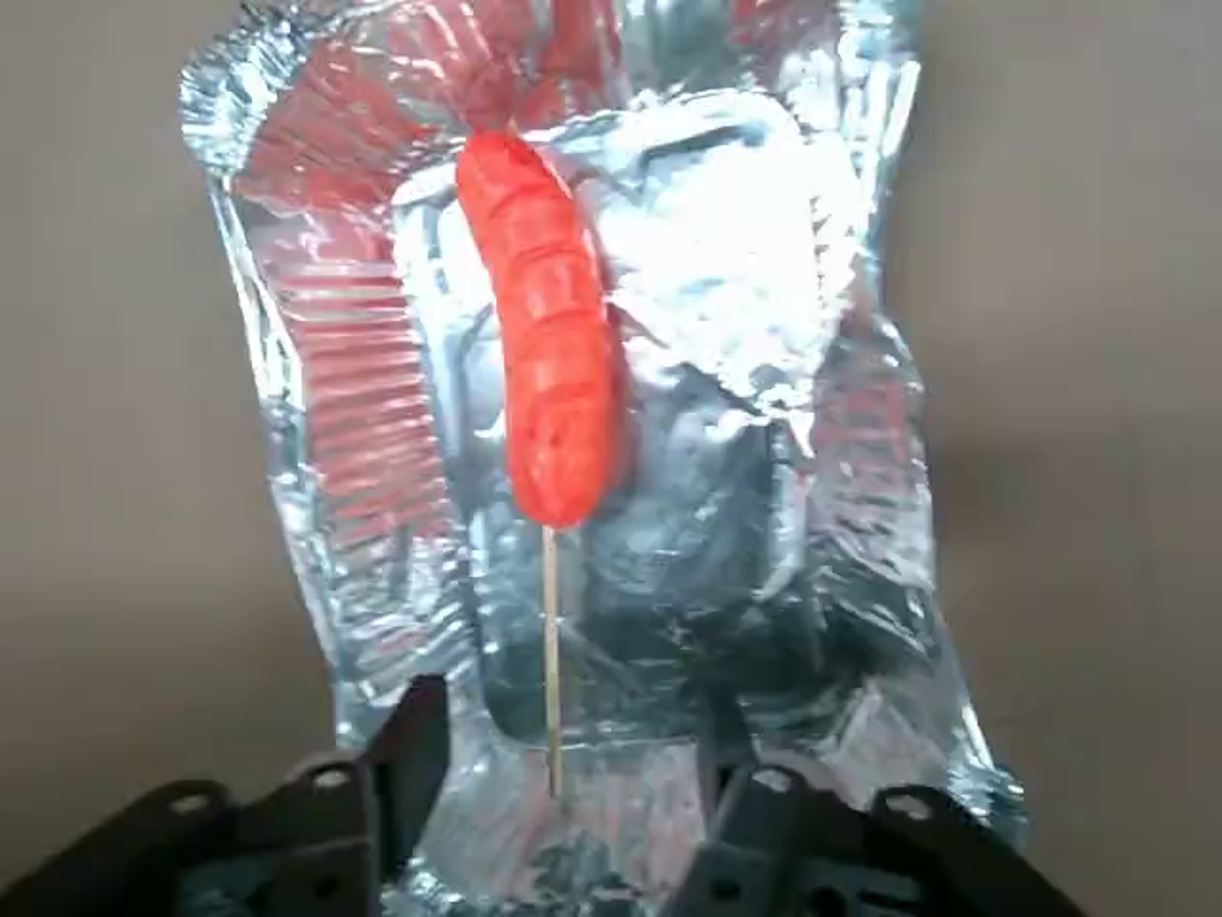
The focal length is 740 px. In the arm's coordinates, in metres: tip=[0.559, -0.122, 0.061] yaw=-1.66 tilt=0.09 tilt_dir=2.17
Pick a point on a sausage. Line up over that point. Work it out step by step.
Sausage: at (556, 365)
Going straight down, the gripper lands at: (604, 604)
Offset right in the image ≈ -0.011 m
Offset up in the image ≈ 0.069 m
Image right, in the arm's axes = (cos(yaw), sin(yaw)) = (cos(-1.66), sin(-1.66)) = (-0.089, -0.996)
Image up, in the arm's axes = (-sin(yaw), cos(yaw)) = (0.996, -0.089)
Move = offset right × image right + offset up × image up = -0.011 × (-0.089, -0.996) + 0.069 × (0.996, -0.089) = (0.070, 0.005) m
Target = tip + move = (0.559, -0.122) + (0.070, 0.005) = (0.629, -0.117) m
Length of the move = √(0.070² + 0.005²) = 0.070 m
Already lined up (within 0.02 m)? 0.070 ≥ 0.02, so no
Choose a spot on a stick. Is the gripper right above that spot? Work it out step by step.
Stick: at (550, 669)
Going straight down, the gripper lands at: (604, 604)
Offset right in the image ≈ -0.016 m
Offset up in the image ≈ -0.021 m
Image right, in the arm's axes = (cos(yaw), sin(yaw)) = (cos(-1.66), sin(-1.66)) = (-0.089, -0.996)
Image up, in the arm's axes = (-sin(yaw), cos(yaw)) = (0.996, -0.089)
Move = offset right × image right + offset up × image up = -0.016 × (-0.089, -0.996) + (-0.021) × (0.996, -0.089) = (-0.019, 0.018) m
Target = tip + move = (0.559, -0.122) + (-0.019, 0.018) = (0.540, -0.104) m
Length of the move = √((-0.019)² + 0.018²) = 0.026 m
Lined up (within 0.02 m)? 0.026 ≥ 0.02, so no
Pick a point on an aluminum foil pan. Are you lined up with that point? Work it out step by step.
Aluminum foil pan: at (860, 537)
Going straight down, the gripper lands at: (604, 604)
Offset right in the image ≈ 0.064 m
Offset up in the image ≈ 0.031 m
Image right, in the arm's axes = (cos(yaw), sin(yaw)) = (cos(-1.66), sin(-1.66)) = (-0.089, -0.996)
Image up, in the arm's axes = (-sin(yaw), cos(yaw)) = (0.996, -0.089)
Move = offset right × image right + offset up × image up = 0.064 × (-0.089, -0.996) + 0.031 × (0.996, -0.089) = (0.025, -0.067) m
Target = tip + move = (0.559, -0.122) + (0.025, -0.067) = (0.584, -0.189) m
Length of the move = √(0.025² + (-0.067)²) = 0.072 m
Lined up (within 0.02 m)? 0.072 ≥ 0.02, so no
